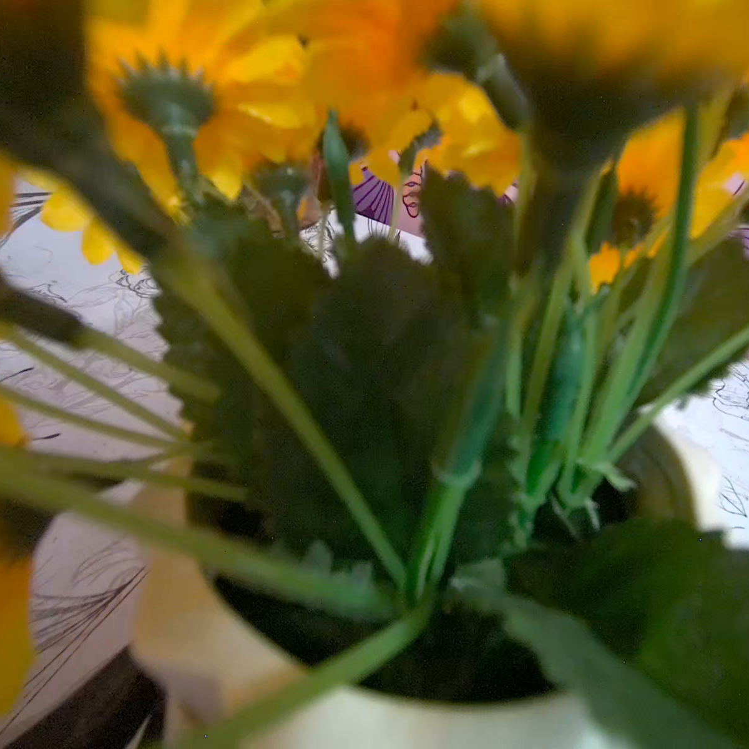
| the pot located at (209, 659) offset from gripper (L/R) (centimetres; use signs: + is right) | -3 |
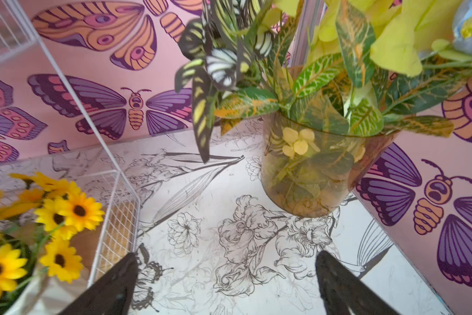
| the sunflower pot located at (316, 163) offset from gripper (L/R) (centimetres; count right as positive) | 10 |
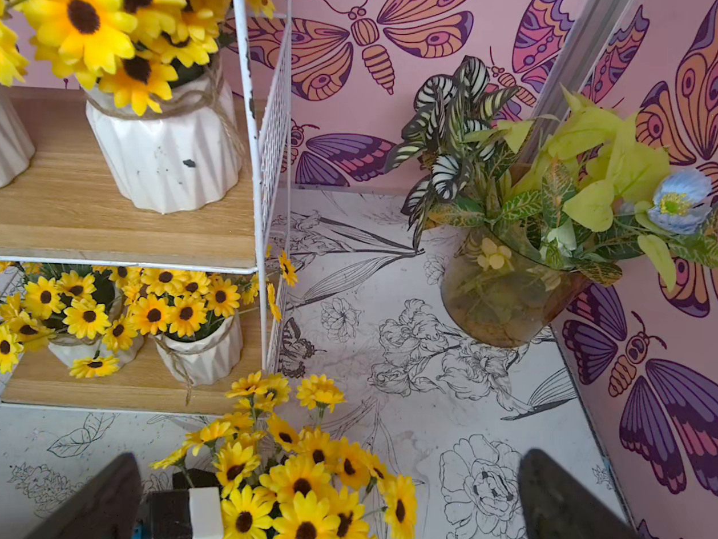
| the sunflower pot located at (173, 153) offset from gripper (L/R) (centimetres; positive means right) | -10 |
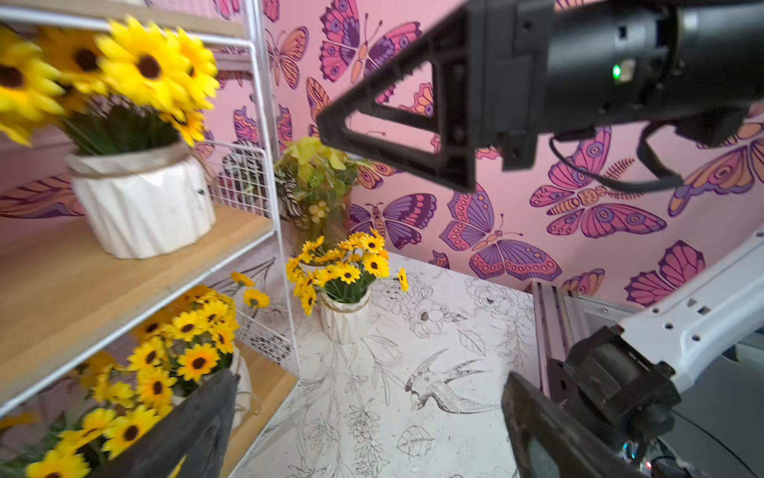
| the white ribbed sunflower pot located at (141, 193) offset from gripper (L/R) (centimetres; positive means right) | -17 |
